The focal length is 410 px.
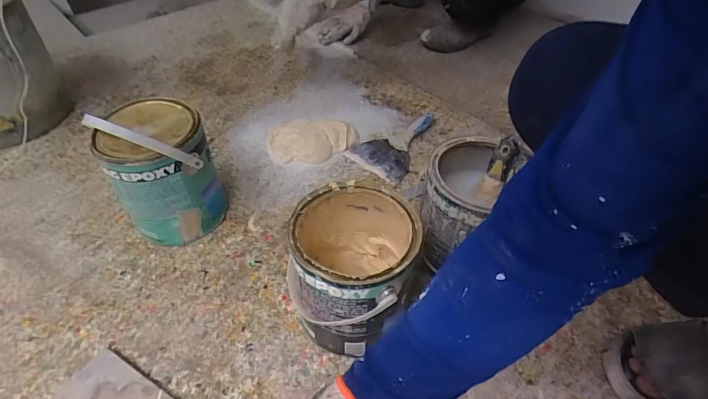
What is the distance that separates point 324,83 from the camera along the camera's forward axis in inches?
43.23

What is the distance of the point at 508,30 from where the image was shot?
1.205 m

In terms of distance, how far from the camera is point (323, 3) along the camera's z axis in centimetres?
86.3

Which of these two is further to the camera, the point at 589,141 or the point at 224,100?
the point at 224,100

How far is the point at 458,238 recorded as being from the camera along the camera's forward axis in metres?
0.569

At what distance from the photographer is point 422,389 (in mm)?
324

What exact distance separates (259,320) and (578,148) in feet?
1.661

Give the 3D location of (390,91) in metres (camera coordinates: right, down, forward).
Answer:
(0.095, -0.282, 1.060)

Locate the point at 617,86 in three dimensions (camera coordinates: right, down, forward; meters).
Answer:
(0.164, -0.070, 0.252)

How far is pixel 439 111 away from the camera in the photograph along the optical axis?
3.294 feet

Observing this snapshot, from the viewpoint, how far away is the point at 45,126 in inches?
36.66

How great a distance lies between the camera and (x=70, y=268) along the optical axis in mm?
686

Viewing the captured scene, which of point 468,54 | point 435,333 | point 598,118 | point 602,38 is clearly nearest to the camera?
point 598,118

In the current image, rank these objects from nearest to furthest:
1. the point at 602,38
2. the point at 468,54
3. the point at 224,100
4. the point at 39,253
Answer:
the point at 602,38, the point at 39,253, the point at 224,100, the point at 468,54

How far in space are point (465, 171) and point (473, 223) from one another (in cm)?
16.6

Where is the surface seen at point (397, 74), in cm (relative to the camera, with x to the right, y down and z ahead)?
(11.8, -34.3, 111.6)

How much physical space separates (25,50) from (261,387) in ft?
2.791

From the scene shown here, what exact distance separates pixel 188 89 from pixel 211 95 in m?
0.079

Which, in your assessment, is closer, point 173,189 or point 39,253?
point 173,189

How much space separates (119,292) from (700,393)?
0.824 metres

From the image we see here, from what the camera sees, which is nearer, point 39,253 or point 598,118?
point 598,118

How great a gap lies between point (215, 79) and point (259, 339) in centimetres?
77.0

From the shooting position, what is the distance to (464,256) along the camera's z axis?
336 millimetres
